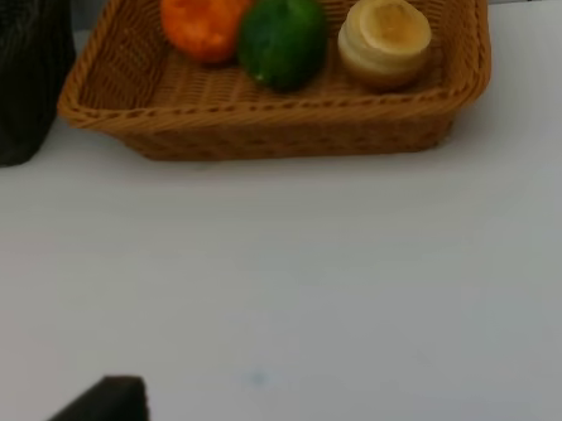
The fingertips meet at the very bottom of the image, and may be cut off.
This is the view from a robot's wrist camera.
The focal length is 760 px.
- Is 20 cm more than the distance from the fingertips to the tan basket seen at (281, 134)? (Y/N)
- N
